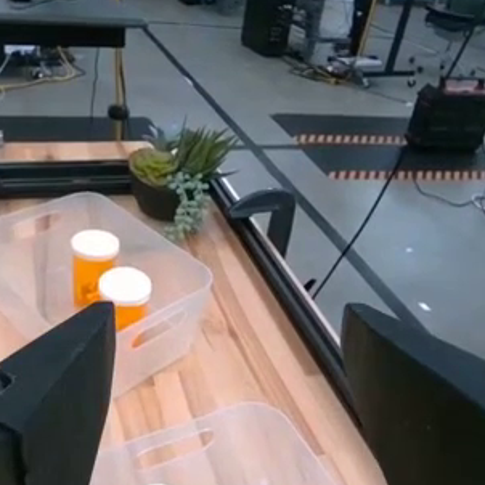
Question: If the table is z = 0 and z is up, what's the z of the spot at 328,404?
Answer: 0 centimeters

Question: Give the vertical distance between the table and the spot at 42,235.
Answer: 4 centimeters

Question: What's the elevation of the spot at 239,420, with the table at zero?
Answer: 5 centimeters

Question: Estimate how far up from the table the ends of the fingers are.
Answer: 29 centimeters

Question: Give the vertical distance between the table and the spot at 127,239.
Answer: 5 centimeters

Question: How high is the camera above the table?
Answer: 36 centimeters

